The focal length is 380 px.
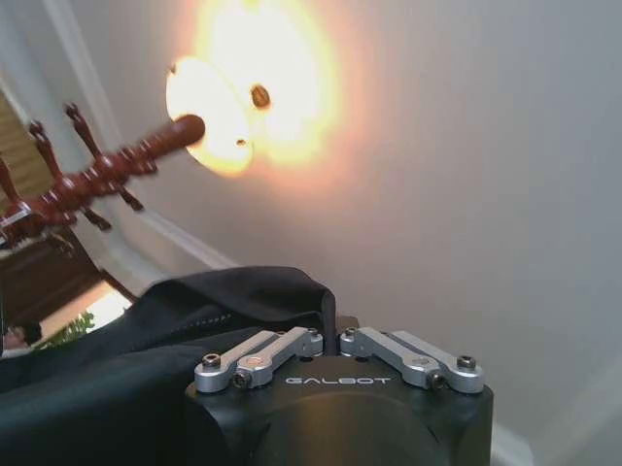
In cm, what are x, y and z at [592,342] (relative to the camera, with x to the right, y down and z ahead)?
(120.7, 44.9, 159.0)

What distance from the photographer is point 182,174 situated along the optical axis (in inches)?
123.13

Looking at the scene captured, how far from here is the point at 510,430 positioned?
2275 mm

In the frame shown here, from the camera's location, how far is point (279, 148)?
2.161 m

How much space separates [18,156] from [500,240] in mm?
4407

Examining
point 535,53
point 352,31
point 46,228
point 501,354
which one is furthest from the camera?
point 501,354

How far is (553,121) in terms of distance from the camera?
123.1 centimetres

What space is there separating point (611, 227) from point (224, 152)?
1568 millimetres

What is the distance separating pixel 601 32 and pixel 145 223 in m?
3.989

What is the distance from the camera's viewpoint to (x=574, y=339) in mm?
1633

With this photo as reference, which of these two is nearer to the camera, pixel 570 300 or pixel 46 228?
pixel 46 228

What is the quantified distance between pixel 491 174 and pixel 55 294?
4.914 m

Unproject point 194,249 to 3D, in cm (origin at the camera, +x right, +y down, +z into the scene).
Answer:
(-106.6, 13.5, 364.4)

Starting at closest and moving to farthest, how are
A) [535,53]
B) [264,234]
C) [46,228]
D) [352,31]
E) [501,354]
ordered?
[46,228]
[535,53]
[352,31]
[501,354]
[264,234]

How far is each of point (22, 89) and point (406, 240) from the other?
382.6cm

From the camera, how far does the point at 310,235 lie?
245.4 cm

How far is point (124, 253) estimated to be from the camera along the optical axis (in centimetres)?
514.3

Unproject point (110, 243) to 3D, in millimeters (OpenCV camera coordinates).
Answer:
(-2650, 98, 5124)

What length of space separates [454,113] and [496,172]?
10.93 inches

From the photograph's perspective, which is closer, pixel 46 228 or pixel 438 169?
pixel 46 228

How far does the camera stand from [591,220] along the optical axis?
52.27 inches

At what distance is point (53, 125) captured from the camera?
12.563 feet

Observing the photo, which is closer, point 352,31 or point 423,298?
point 352,31
